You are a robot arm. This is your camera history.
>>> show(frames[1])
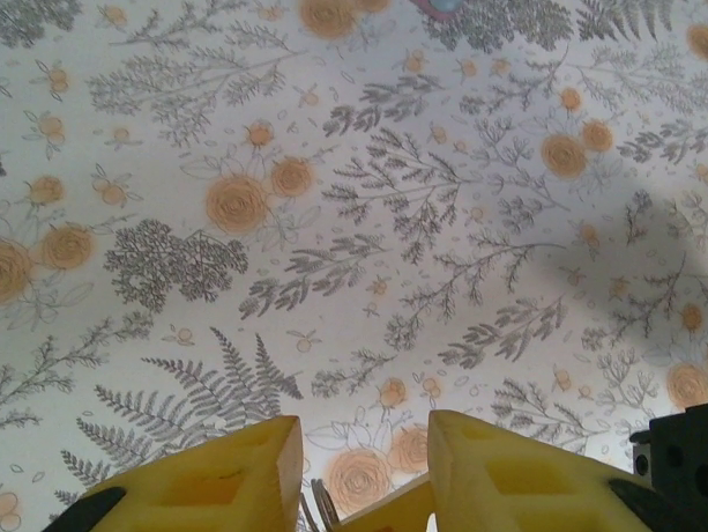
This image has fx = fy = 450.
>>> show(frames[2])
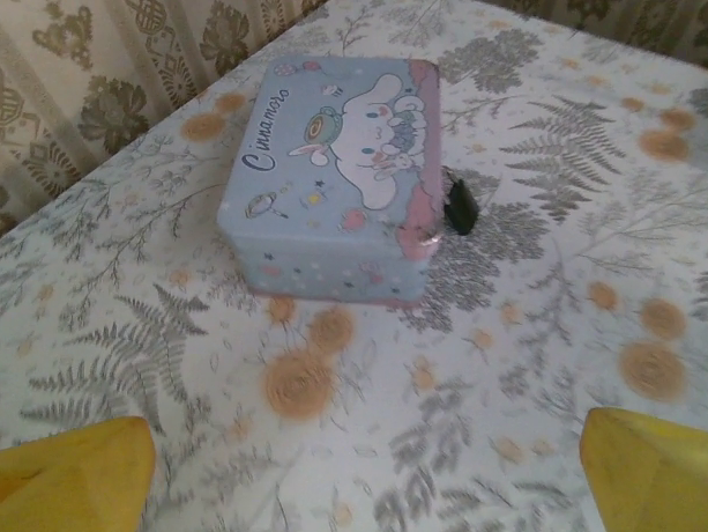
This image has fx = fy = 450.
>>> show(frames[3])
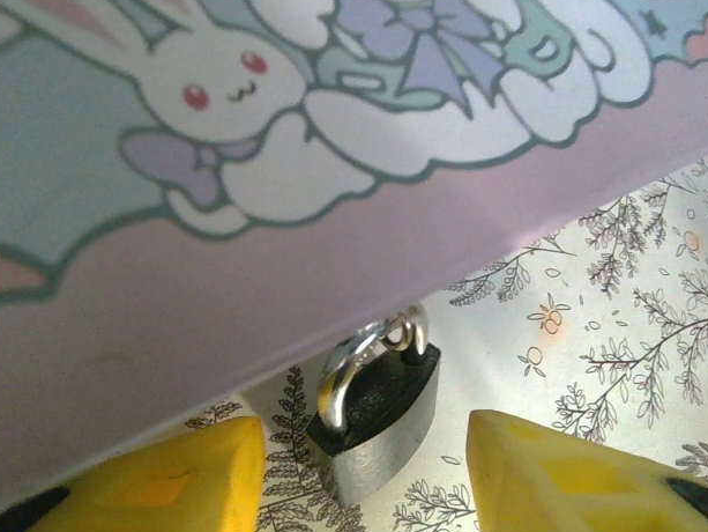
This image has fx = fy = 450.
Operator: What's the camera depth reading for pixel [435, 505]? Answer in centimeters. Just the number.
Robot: 11.3
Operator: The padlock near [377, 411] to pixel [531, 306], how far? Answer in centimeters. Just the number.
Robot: 7.4
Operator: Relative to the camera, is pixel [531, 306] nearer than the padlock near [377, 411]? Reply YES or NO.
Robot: NO
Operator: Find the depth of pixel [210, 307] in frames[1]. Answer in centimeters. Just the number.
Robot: 28.4
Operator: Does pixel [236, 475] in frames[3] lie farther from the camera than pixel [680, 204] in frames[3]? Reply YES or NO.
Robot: NO
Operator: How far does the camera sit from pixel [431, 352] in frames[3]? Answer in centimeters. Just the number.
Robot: 10.6
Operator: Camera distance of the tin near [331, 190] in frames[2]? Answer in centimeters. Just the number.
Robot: 26.8
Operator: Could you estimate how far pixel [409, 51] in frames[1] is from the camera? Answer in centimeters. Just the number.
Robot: 35.9
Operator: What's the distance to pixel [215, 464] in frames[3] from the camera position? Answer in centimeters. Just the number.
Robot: 7.1
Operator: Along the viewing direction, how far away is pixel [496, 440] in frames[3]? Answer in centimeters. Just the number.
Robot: 7.6
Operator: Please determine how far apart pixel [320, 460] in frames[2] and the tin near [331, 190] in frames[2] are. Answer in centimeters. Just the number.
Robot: 15.6
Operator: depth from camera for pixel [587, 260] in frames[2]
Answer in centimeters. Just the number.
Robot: 32.2
